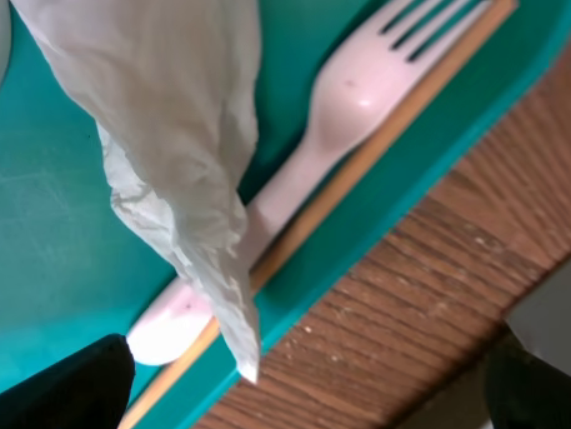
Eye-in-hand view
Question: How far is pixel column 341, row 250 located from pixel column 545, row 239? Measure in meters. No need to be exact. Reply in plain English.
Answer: Straight-line distance, pixel column 341, row 250 to pixel column 545, row 239: 0.11 metres.

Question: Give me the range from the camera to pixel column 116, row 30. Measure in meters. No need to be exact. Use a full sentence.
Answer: The estimated depth of pixel column 116, row 30 from the camera is 0.09 metres.

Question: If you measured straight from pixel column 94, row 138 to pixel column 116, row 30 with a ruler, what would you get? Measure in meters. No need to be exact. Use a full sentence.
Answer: In the real scene, pixel column 94, row 138 and pixel column 116, row 30 are separated by 0.04 metres, point to point.

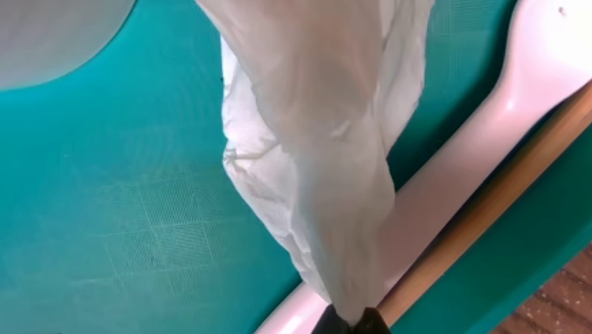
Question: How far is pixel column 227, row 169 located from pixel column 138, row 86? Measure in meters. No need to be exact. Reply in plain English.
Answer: Straight-line distance, pixel column 227, row 169 to pixel column 138, row 86: 0.03 metres.

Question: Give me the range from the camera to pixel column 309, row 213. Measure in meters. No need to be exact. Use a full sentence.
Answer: The estimated depth of pixel column 309, row 213 from the camera is 0.09 metres.

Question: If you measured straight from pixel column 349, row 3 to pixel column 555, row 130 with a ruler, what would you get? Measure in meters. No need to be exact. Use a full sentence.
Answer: In the real scene, pixel column 349, row 3 and pixel column 555, row 130 are separated by 0.06 metres, point to point.

